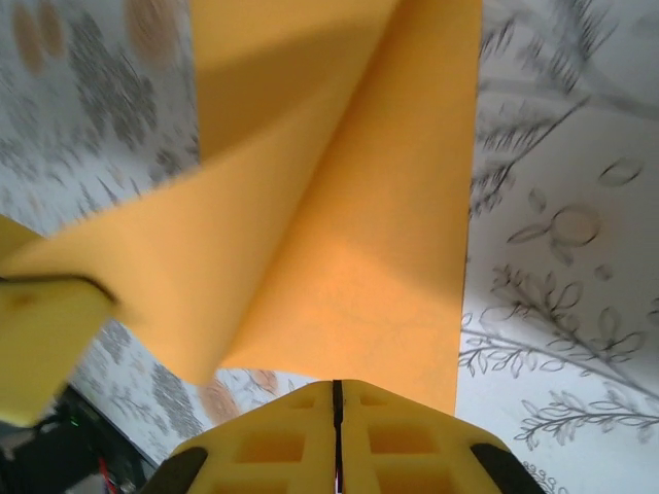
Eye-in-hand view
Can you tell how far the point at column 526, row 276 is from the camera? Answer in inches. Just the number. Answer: 3.8
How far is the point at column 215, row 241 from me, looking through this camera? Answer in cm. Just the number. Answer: 10.4
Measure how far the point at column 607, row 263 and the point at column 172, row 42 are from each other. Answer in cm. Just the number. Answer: 16.5
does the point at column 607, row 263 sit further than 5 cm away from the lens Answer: yes
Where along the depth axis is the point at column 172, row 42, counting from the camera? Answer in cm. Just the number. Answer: 15.8
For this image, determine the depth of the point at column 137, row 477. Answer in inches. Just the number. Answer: 14.2
